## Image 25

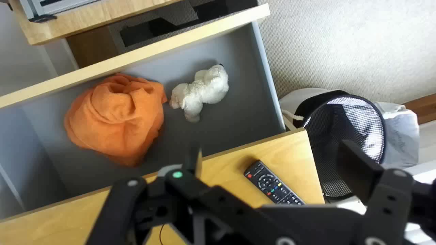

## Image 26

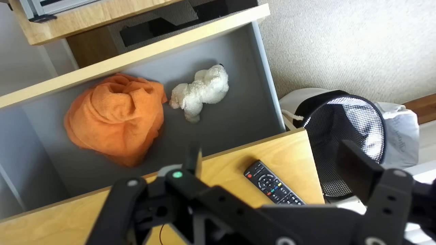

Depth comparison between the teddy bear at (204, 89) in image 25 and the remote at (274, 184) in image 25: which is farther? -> the teddy bear
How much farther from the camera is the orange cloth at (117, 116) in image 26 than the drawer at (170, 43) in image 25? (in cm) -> 8.8 centimeters
